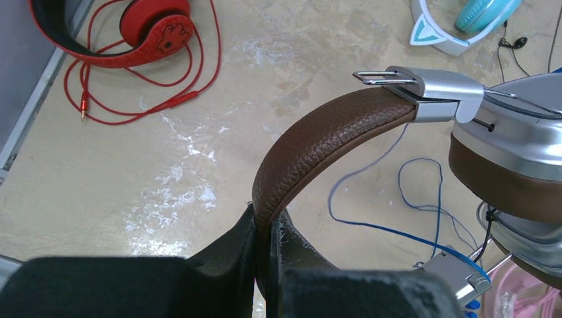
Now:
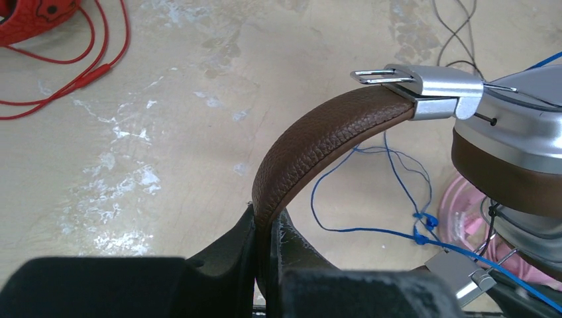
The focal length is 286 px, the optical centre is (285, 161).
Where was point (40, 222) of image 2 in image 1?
[111, 216]
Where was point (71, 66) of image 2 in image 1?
[168, 89]
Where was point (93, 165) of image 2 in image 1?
[164, 175]
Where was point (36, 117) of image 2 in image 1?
[130, 126]
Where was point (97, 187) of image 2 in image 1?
[162, 194]
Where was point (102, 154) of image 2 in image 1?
[174, 166]
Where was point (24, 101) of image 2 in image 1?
[126, 112]
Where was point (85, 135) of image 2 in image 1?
[164, 147]
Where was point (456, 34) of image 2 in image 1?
hidden
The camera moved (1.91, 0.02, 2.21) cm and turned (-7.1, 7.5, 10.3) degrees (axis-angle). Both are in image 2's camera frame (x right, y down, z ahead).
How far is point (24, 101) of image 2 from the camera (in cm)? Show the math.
Match in image 1: (126, 112)
Lens distortion: small
Corrected for the turn = (126, 112) rotated by (7.1, -7.5, -10.3) degrees = (58, 105)
Parallax in x = 58 - 24 = 34 px
Pixels from centre = 58 - 285 = -227 px
Depth = (focal length · move right - pixels from centre · move ahead) / parallax = (286 · 1.91 - (-227) · 2.21) / 34 = (546.26 - (-501.67)) / 34 = 1047.93 / 34 = 30.8 cm
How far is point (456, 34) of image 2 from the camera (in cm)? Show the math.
Match in image 1: hidden, so can't triangulate
Depth by eye ≈ 46.9 cm
